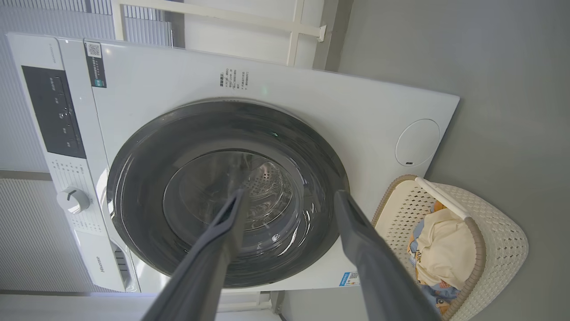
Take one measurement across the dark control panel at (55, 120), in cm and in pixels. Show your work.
Real span: about 14.7 cm
Endpoints: (43, 68), (64, 155)
Span in the image = sqrt((64 - 43)^2 + (155 - 68)^2) = 89 px
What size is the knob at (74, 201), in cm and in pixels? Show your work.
Real span: about 5.2 cm
Endpoints: (66, 188), (80, 211)
Span in the image = sqrt((80 - 66)^2 + (211 - 188)^2) = 27 px
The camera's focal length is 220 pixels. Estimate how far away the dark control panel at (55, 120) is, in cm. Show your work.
Depth = focal length * real span / span in the image = 220 * 14.7 / 89 = 36.3 cm
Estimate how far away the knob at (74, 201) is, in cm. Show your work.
Depth = focal length * real span / span in the image = 220 * 5.2 / 27 = 42.4 cm
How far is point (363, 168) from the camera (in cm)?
46.3
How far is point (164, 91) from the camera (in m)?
0.34
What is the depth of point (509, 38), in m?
0.35
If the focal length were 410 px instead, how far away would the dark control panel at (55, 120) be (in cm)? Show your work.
Depth = focal length * real span / span in the image = 410 * 14.7 / 89 = 67.7 cm
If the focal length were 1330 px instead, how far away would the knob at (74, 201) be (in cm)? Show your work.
Depth = focal length * real span / span in the image = 1330 * 5.2 / 27 = 256.1 cm
